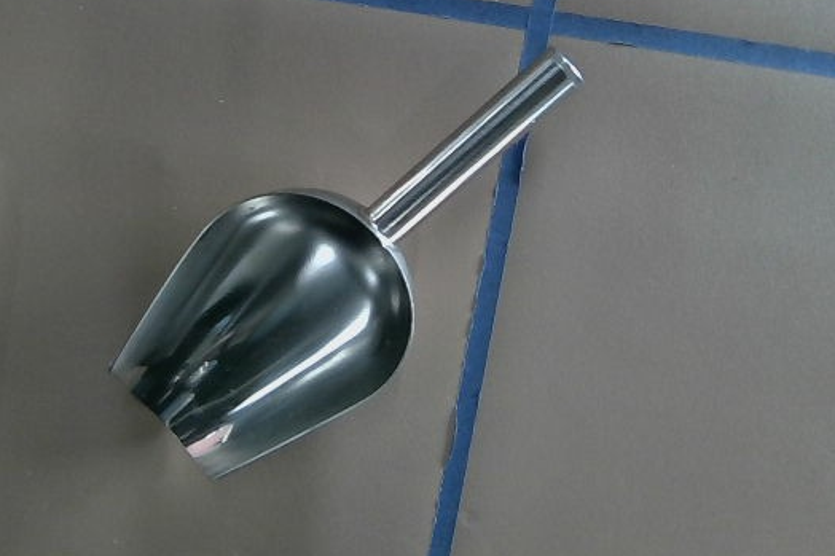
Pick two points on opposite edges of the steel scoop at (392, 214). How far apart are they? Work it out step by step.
Actual size ~ 23.6 cm
Edges: (165, 425), (564, 56)
Size in pixels = sqrt((564 - 165)**2 + (425 - 56)**2) = 543 px
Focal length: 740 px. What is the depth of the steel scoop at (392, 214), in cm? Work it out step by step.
Depth = focal length * actual size / size in pixels = 740 * 23.6 / 543 = 32.2 cm
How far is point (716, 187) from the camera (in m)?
0.322
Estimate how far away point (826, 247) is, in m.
0.321
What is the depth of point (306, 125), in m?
0.332
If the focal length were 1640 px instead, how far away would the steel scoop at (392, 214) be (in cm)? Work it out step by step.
Depth = focal length * actual size / size in pixels = 1640 * 23.6 / 543 = 71.3 cm
